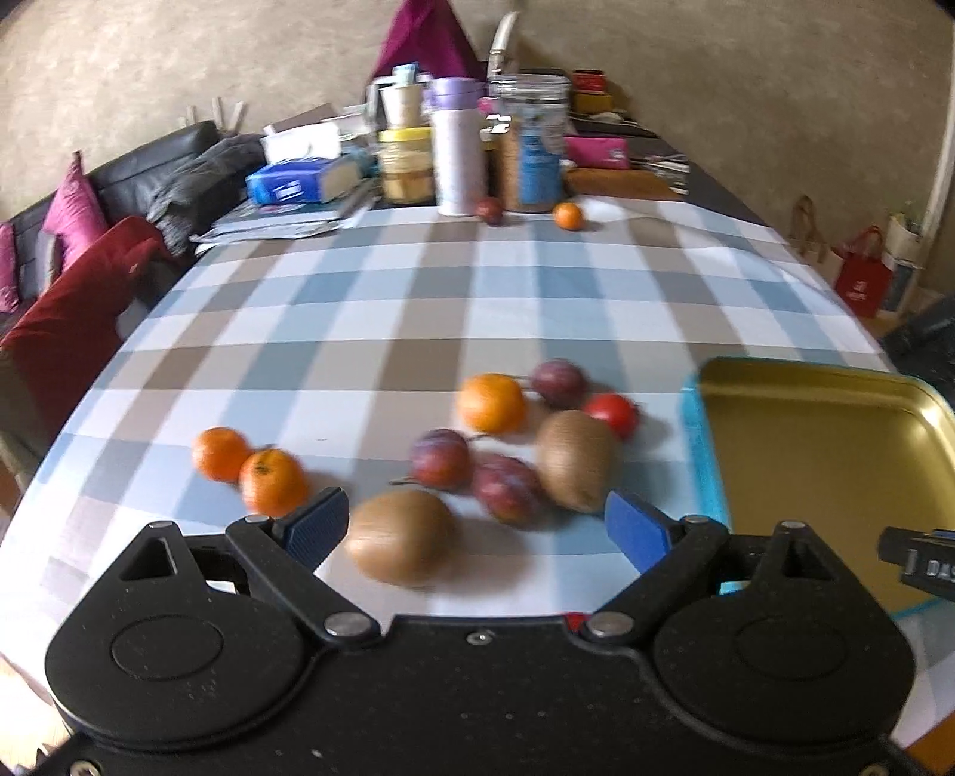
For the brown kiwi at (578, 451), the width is 5 cm.
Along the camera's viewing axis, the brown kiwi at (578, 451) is 23 cm out.
